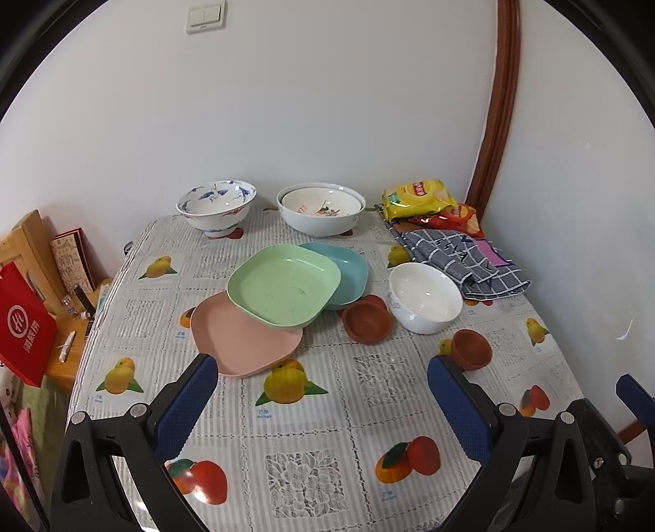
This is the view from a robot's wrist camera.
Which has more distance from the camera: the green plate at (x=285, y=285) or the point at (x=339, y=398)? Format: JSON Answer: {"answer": "green plate at (x=285, y=285)"}
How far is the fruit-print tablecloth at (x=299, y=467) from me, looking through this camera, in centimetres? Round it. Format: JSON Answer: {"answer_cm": 22}
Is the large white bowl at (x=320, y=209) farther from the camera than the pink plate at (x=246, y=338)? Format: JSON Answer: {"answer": true}
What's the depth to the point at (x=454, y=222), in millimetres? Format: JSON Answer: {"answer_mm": 557}
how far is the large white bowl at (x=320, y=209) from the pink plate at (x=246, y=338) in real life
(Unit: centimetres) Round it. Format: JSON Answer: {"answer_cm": 39}
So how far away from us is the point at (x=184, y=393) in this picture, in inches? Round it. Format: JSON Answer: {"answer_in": 3}
